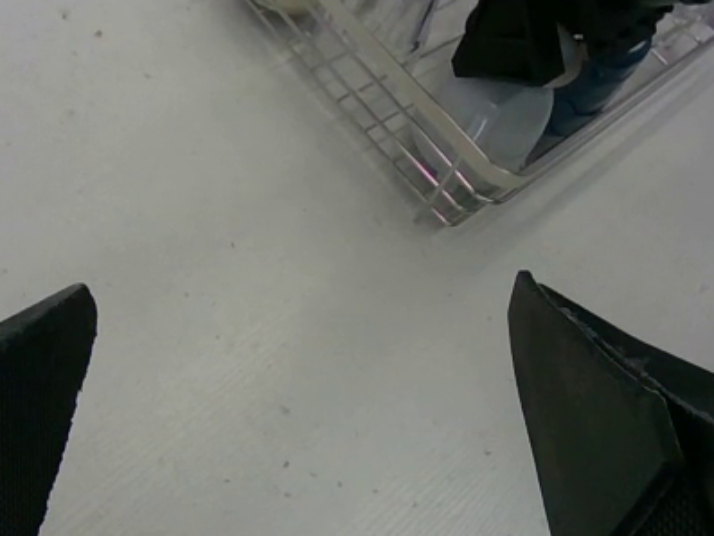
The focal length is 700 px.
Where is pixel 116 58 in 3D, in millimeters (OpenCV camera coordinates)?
(-164, -142, 462)

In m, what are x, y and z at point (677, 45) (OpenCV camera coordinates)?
(0.299, -0.207, 0.643)

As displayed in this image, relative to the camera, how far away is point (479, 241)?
1.620ft

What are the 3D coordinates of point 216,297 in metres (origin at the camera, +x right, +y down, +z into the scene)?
(-0.083, 0.017, 0.415)

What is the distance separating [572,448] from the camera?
11.6 cm

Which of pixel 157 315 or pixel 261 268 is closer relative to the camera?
pixel 157 315

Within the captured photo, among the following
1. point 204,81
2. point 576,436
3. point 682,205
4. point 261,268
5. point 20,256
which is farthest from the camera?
point 682,205

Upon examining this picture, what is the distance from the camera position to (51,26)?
457 millimetres

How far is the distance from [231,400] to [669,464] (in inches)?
13.00

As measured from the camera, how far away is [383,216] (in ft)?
1.56

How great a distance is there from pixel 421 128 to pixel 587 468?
0.40 metres

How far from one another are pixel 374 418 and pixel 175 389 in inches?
4.54

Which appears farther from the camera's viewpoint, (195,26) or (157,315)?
(195,26)

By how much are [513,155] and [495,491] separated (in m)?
0.20

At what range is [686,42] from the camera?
64.8cm

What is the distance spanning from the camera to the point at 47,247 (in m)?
0.40

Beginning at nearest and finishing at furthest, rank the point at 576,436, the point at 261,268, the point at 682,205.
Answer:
the point at 576,436
the point at 261,268
the point at 682,205

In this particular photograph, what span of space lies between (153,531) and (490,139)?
0.29 m

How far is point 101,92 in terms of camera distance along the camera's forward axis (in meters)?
0.45

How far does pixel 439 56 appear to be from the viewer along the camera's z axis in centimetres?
55.2

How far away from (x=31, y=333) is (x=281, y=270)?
0.32 metres

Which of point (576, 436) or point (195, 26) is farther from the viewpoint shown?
point (195, 26)

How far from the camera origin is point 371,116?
0.50 metres
